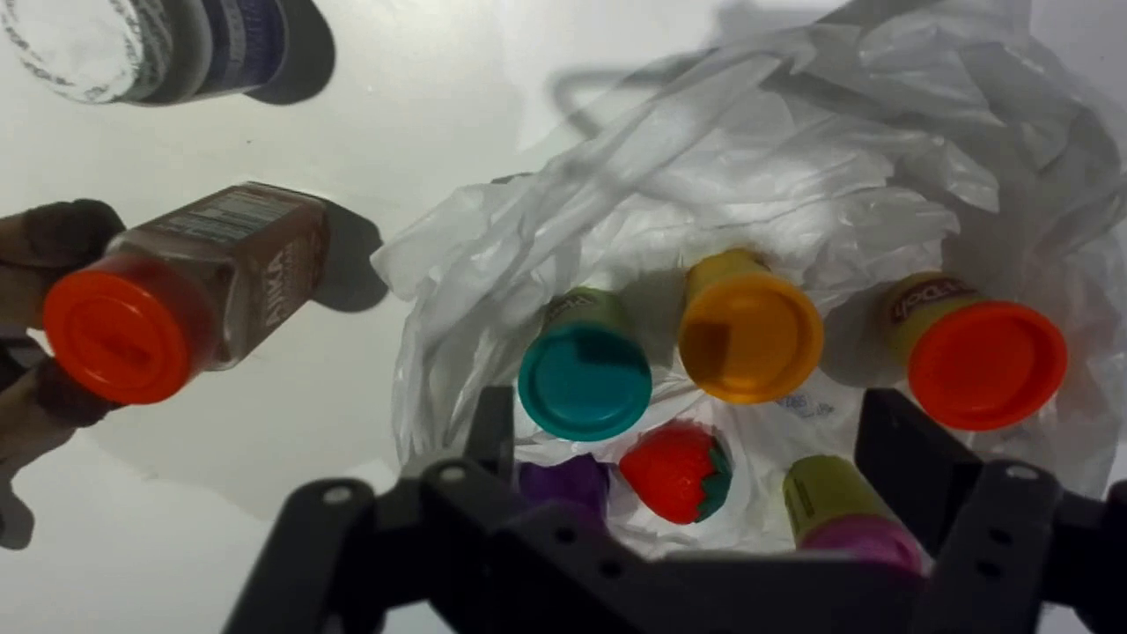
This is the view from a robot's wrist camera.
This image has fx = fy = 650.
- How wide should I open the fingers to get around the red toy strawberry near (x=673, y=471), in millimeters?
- About 44 mm, judging by the image.
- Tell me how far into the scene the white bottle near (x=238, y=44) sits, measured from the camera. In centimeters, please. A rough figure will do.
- The depth is 21 cm.
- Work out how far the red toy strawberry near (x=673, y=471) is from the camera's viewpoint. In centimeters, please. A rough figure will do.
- Somewhere near 28 cm.
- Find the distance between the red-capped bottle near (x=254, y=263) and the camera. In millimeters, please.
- It's 219 mm away.
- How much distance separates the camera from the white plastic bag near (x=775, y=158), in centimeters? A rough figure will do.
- Maybe 24 cm.
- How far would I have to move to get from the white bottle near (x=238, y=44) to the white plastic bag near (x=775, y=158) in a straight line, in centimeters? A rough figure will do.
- It's about 19 cm.
